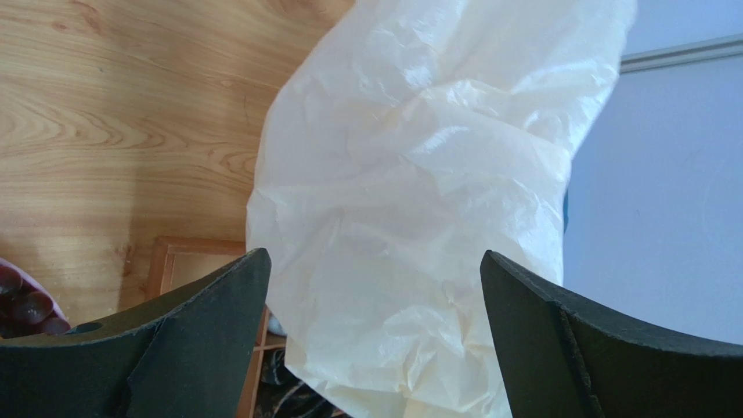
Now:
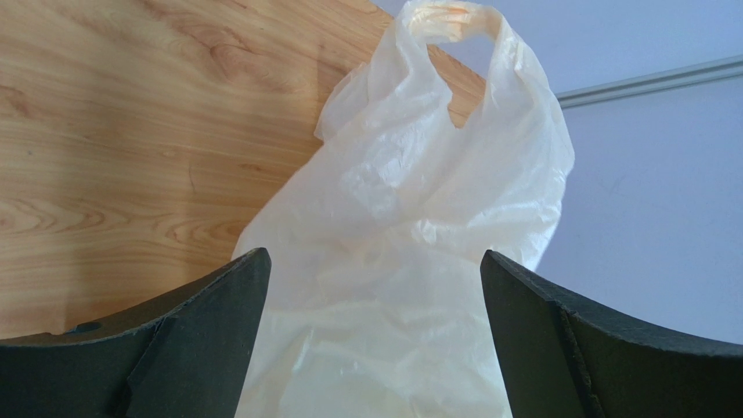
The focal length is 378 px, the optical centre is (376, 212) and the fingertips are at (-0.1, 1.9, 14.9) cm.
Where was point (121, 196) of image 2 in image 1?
[181, 120]
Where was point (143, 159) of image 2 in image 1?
[202, 86]
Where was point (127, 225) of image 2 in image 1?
[185, 149]
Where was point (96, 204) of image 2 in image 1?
[158, 126]
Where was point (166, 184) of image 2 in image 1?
[223, 113]
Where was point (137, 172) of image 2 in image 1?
[197, 98]
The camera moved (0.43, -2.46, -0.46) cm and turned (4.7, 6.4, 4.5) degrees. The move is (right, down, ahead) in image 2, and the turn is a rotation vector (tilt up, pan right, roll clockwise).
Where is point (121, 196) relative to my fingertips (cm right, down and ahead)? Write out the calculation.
Match in image 1: (181, 120)
Lens distortion: small
Without the rotation = (181, 120) rotated by (-4.7, -6.4, -4.5) degrees = (122, 165)
Parallax in y = 165 - 196 = -31 px
Pixels from centre = 165 - 212 = -47 px
Depth = (focal length * move down - pixels from centre * move ahead) / parallax = (378 * (-2.46) - (-47) * (-0.46)) / (-31) = (-929.88 - 21.62) / (-31) = -951.5 / (-31) = 30.7 cm
Right of the camera ≈ -21.0 cm
Down from the camera ≈ -1.3 cm
From the fingertips = (right, down, depth) - fingertips = (-21.0, -1.3, 30.7) - (-0.1, 1.9, 14.9) = (-20.9, -3.2, 15.8) cm
If I closed now, would that point be between the fingertips? no
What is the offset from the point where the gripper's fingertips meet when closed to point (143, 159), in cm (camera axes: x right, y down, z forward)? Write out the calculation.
Match in image 1: (202, 86)
Lens distortion: small
Without the rotation = (202, 86) rotated by (-4.7, -6.4, -4.5) degrees = (144, 129)
Parallax in y = 129 - 159 = -30 px
Pixels from centre = 129 - 212 = -83 px
Depth = (focal length * move down - pixels from centre * move ahead) / parallax = (378 * (-2.46) - (-83) * (-0.46)) / (-30) = (-929.88 - 38.18) / (-30) = -968.06 / (-30) = 32.3 cm
Right of the camera ≈ -20.2 cm
Down from the camera ≈ -4.6 cm
From the fingertips = (right, down, depth) - fingertips = (-20.2, -4.6, 32.3) - (-0.1, 1.9, 14.9) = (-20.1, -6.5, 17.4) cm
If I closed now, would that point be between the fingertips? no
